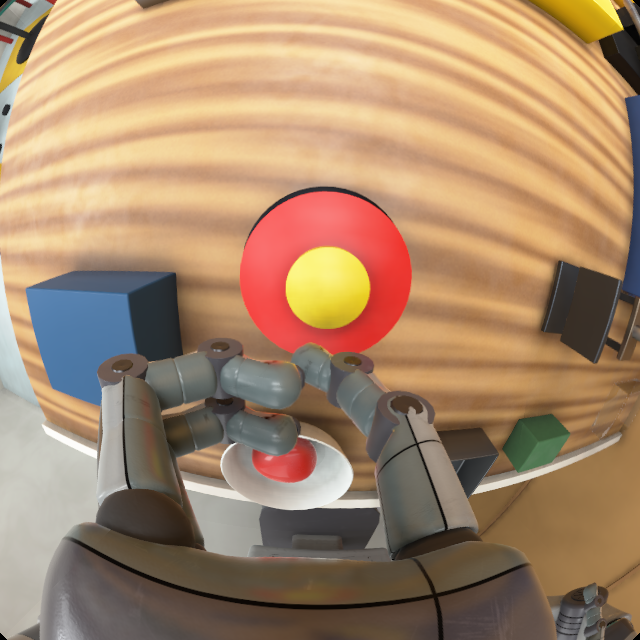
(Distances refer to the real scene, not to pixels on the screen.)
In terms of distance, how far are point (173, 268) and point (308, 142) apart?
0.17 meters

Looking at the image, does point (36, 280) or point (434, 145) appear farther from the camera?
point (36, 280)

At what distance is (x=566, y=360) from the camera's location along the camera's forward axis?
0.28 m

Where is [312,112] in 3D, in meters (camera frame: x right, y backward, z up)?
(-0.007, -0.186, 0.180)

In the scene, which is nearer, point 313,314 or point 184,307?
point 313,314

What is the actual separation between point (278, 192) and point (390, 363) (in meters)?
0.20

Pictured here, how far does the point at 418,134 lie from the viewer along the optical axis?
0.629ft

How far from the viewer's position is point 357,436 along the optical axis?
30.6cm

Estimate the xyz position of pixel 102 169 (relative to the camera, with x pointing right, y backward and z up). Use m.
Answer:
(-0.233, -0.190, 0.161)

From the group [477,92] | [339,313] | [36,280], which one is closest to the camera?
[339,313]

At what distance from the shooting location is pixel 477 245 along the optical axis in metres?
0.23

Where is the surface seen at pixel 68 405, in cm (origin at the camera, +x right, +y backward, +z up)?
(-43.0, -30.2, -14.6)

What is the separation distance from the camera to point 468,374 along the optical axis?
0.28 metres

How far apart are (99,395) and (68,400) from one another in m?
0.24

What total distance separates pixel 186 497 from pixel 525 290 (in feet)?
1.11

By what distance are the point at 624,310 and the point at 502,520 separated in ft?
3.58

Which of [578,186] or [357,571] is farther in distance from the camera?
[578,186]

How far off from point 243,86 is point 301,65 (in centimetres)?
5.6

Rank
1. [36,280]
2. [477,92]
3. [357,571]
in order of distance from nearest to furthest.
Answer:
[357,571]
[477,92]
[36,280]

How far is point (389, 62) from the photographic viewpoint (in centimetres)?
16.4

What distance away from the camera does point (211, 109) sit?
18.0 centimetres

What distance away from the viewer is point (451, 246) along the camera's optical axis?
228 millimetres

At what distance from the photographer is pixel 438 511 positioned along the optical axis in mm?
43
